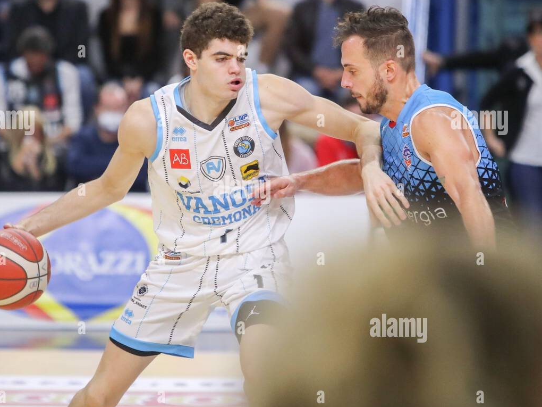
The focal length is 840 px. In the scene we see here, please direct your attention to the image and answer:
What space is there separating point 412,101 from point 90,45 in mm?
5605

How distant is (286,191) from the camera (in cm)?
414

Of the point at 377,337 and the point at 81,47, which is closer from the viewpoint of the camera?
the point at 377,337

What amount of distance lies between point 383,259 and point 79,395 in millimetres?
1837

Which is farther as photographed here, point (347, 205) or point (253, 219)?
point (347, 205)

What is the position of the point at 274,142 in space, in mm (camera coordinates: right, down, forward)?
(18, -315, 4367)

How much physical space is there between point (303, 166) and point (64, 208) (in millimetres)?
3947

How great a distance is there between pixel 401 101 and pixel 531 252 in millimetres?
1000

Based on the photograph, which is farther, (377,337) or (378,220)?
(378,220)

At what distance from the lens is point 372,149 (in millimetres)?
4192

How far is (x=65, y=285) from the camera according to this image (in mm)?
7714

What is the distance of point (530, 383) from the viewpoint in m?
3.14

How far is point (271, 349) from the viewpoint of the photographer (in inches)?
144

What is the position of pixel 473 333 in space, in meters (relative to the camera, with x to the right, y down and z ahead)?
(0.74, 0.47, 3.07)

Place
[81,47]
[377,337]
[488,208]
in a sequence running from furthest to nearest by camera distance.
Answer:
[81,47], [488,208], [377,337]

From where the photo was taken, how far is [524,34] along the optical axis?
28.6 ft

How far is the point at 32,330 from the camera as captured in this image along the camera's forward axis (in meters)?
7.56

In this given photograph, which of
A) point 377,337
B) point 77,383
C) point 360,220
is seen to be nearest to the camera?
point 377,337

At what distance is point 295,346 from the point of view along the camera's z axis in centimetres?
339

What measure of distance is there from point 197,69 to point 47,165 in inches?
175

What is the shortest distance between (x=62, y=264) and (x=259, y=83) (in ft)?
13.2

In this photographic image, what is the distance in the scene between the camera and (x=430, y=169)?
3.93 m

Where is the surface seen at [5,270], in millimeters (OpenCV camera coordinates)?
(-1324, 331, 4136)
